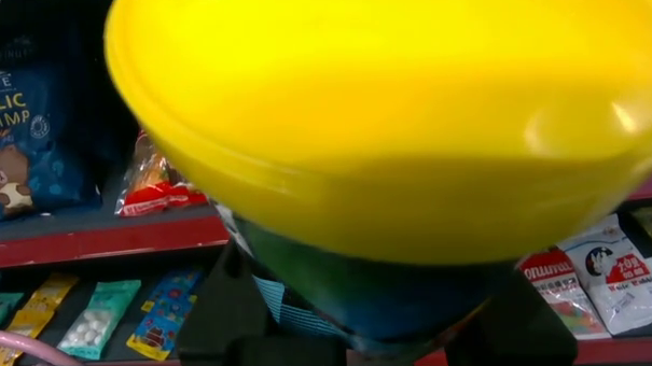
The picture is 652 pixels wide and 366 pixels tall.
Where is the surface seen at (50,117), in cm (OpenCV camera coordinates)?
(-46.0, -10.9, 58.4)

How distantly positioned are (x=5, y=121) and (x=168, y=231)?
358 millimetres

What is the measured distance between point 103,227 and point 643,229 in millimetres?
1029

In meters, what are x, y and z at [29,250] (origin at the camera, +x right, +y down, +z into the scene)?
(-0.467, 0.106, 0.549)

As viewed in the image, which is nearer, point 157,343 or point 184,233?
point 184,233

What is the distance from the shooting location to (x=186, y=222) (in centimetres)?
48.4

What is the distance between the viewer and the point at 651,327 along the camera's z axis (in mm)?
618

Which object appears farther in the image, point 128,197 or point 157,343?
point 157,343

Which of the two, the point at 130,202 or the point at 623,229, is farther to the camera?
the point at 623,229

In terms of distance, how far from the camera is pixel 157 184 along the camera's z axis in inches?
19.94

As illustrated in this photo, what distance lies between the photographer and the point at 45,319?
0.961 metres

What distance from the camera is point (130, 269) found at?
1014 mm

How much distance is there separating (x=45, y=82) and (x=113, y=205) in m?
0.238

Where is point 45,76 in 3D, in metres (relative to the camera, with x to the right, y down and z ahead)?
(-0.474, -0.180, 0.593)

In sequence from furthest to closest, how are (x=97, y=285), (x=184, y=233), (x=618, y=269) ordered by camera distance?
(x=97, y=285) → (x=618, y=269) → (x=184, y=233)

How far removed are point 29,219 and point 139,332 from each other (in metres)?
0.391

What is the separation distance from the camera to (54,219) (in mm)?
578

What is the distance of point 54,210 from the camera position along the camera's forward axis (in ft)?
1.935

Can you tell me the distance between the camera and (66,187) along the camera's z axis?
22.77 inches

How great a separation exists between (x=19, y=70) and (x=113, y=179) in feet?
0.754

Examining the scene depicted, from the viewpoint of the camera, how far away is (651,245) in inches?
27.67

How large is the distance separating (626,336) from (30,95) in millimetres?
1113

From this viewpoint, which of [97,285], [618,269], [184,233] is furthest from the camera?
[97,285]
